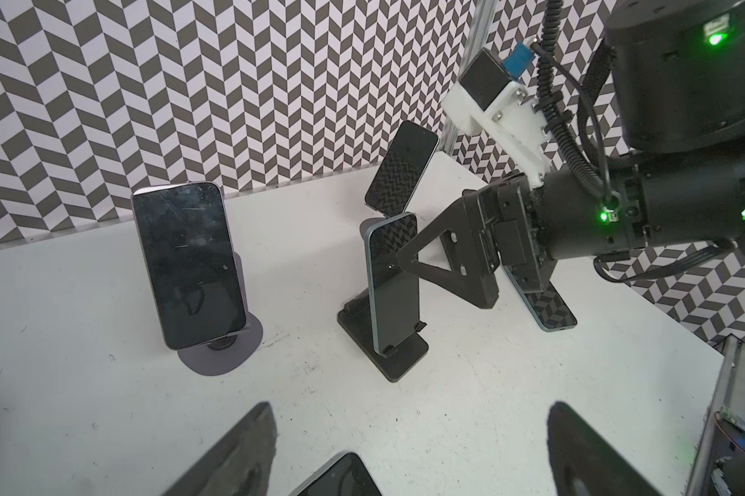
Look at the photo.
Ignoring left-right and up-down, how far ahead of the fingers along the gripper's axis is the teal phone at pixel <394, 282> in inches? Leave out the unit.

9.5

How far should you strafe to line up with the teal phone at pixel <394, 282> in inches? Leave out the unit. Positive means right.

-0.2

